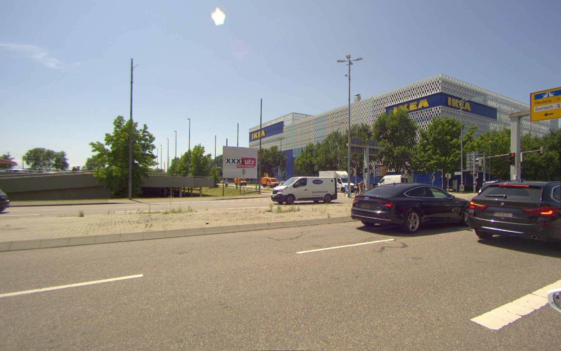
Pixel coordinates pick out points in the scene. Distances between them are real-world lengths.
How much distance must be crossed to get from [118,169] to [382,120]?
62.3 meters

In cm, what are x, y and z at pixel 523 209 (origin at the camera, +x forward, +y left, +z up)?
(600, -501, -64)

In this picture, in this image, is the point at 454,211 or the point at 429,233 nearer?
the point at 454,211

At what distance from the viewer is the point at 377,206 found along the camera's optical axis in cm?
812

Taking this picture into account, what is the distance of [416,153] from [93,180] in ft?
197

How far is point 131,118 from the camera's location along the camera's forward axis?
28821 millimetres

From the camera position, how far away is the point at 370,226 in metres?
8.87

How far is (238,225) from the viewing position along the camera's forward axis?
8.41m

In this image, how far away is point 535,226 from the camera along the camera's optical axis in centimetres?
577

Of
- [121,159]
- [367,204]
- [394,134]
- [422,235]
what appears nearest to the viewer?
[422,235]

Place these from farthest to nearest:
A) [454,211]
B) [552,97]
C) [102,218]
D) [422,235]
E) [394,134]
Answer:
[394,134]
[552,97]
[102,218]
[422,235]
[454,211]

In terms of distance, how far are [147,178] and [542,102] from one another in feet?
114

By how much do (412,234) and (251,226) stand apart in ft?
14.6

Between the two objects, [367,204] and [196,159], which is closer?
[367,204]

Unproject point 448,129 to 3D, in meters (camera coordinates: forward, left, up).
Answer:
(60.14, -34.68, 9.67)

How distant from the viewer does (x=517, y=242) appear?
21.8ft

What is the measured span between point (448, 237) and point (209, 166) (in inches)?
2840

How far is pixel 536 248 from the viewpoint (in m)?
6.21

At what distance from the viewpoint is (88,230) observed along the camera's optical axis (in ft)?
23.3

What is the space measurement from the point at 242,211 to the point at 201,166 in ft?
216

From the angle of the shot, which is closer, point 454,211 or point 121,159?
point 454,211

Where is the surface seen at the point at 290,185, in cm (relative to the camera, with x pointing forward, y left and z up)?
(2051, -54, -55)

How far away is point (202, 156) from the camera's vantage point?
74954mm
